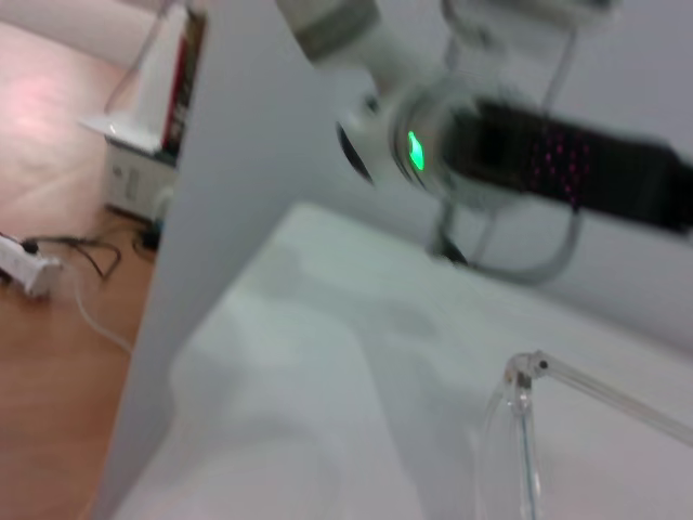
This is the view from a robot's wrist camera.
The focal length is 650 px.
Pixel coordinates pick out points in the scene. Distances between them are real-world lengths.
Measured point to point, the spot at (27, 455) and the spot at (347, 460) are 1.056 metres apart.
Measured point to point, the spot at (406, 25) and the spot at (400, 358) are 0.377 metres apart.
Measured point to point, the spot at (73, 380) and the spot at (408, 464) are 1.217 metres apart.
The image puts the spot at (406, 25) at a depth of 0.712 metres.
In this image, the depth of the spot at (73, 380) is roughly 1.445 metres.
Of the spot at (27, 455) and the spot at (347, 460), the lower depth value goes to the spot at (347, 460).
